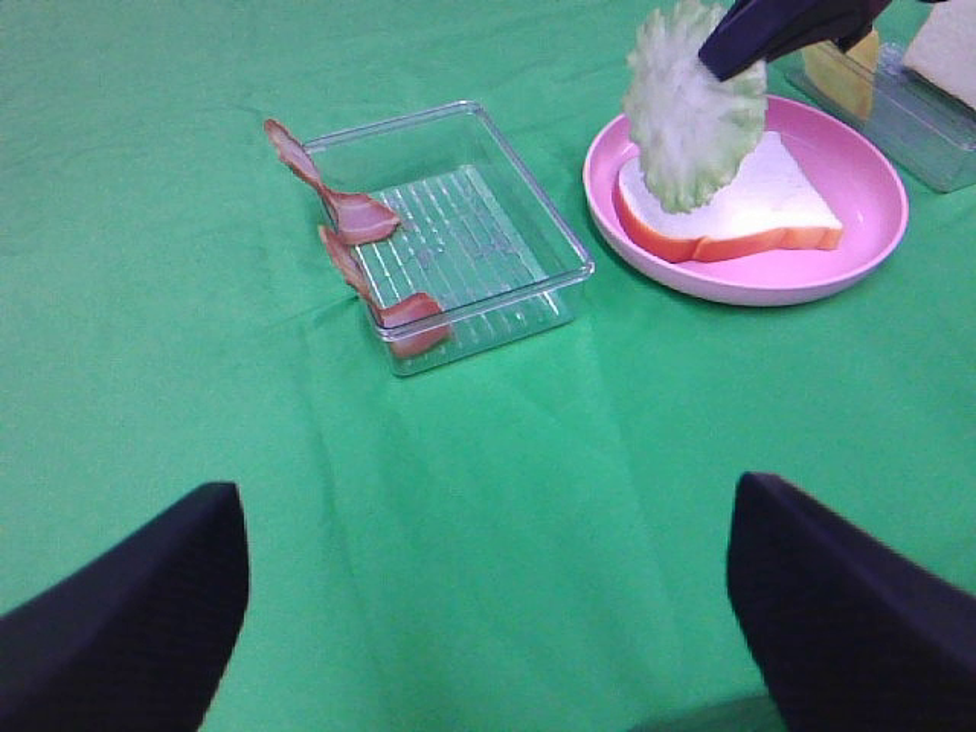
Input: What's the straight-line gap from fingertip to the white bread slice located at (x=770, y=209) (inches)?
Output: About 17.1 inches.
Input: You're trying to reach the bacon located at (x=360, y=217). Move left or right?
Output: Left.
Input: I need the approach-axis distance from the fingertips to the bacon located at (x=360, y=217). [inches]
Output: About 16.7 inches.
